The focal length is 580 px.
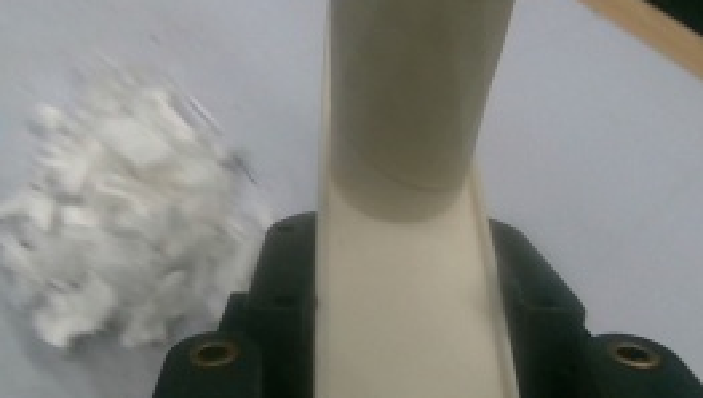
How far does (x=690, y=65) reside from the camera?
0.419 m

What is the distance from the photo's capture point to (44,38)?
0.286 metres

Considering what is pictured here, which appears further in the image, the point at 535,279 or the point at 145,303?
the point at 145,303

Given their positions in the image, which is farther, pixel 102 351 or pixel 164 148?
pixel 164 148

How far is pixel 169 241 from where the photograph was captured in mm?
223

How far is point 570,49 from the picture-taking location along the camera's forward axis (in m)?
0.374

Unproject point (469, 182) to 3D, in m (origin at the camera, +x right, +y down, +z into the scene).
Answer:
(0.022, -0.003, 0.108)

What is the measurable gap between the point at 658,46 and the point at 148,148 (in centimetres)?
36.4

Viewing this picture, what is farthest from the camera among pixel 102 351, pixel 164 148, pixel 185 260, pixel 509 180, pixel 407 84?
pixel 509 180

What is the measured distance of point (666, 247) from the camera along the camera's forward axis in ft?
0.908

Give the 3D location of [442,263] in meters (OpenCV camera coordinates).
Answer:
(0.014, 0.010, 0.091)

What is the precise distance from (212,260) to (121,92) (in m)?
0.103

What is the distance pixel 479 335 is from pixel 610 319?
7.36 inches

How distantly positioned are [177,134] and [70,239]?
0.227 ft

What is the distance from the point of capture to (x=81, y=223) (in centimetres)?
22.1

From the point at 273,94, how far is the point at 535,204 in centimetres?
13.7

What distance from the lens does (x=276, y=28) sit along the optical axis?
329 millimetres

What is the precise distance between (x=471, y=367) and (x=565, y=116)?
0.910 feet

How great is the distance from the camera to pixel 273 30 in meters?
0.326

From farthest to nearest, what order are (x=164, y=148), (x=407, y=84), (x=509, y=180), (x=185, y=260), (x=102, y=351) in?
(x=509, y=180) > (x=164, y=148) > (x=185, y=260) > (x=102, y=351) > (x=407, y=84)

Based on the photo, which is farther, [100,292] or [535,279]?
[100,292]

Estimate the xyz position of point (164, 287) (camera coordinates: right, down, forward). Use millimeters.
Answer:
(-69, 32, 210)

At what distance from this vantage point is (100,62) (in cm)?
28.3
